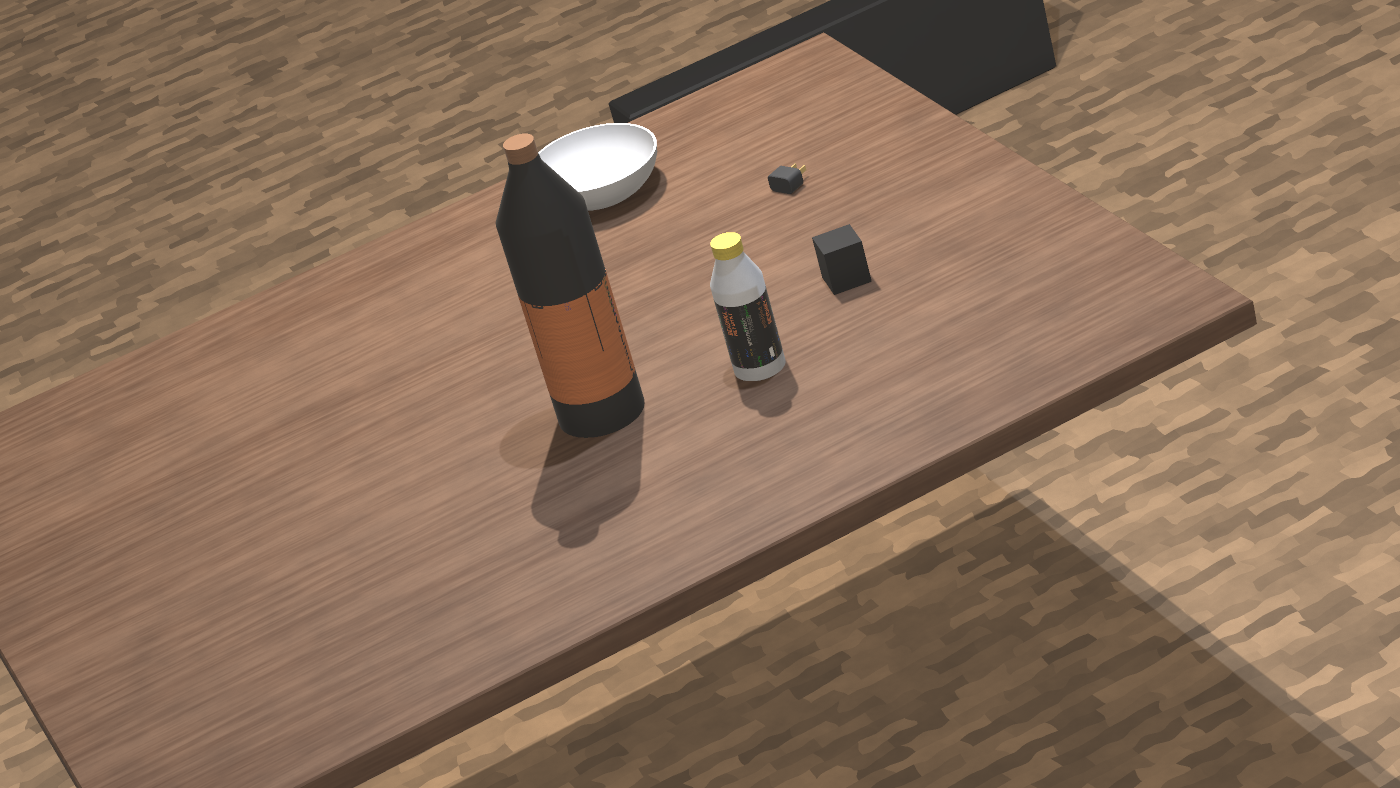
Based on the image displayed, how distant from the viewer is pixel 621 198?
11.323 ft

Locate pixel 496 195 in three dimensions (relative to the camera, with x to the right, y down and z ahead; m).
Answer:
(-0.229, -0.223, 3.566)

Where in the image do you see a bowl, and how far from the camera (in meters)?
(604, 161), 3.545 meters

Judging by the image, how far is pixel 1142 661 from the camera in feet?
12.385

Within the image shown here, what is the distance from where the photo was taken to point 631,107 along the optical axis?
4756 mm

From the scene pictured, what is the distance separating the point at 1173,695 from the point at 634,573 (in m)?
1.042

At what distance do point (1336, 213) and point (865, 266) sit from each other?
1493 millimetres

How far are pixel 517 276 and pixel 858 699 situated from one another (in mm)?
1025

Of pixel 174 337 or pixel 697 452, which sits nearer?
pixel 697 452

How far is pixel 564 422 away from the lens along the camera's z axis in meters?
3.106

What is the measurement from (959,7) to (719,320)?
1.939 m

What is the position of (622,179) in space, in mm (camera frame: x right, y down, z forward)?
(-84, -232, 3426)

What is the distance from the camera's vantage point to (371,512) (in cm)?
308.1

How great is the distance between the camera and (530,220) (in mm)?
2973

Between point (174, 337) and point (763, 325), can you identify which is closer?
point (763, 325)

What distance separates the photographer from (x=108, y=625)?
119.15 inches

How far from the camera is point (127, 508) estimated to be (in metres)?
3.196

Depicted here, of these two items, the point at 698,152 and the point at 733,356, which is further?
the point at 698,152
